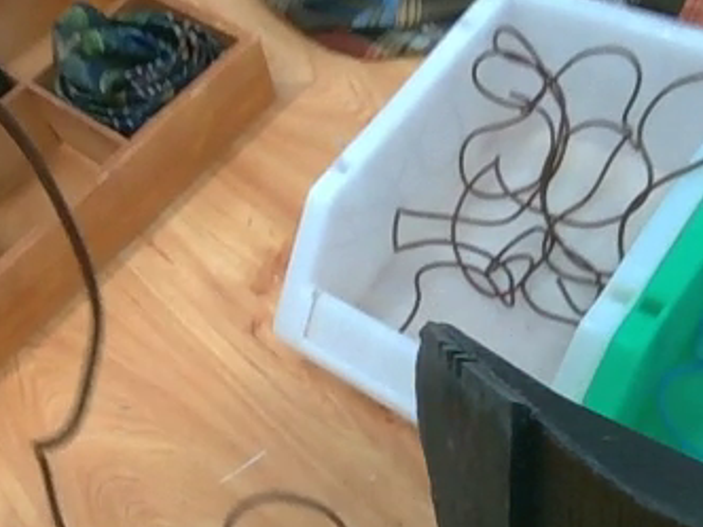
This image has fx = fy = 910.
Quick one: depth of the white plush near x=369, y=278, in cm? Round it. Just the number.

Not in this picture.

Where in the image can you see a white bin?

x=339, y=282

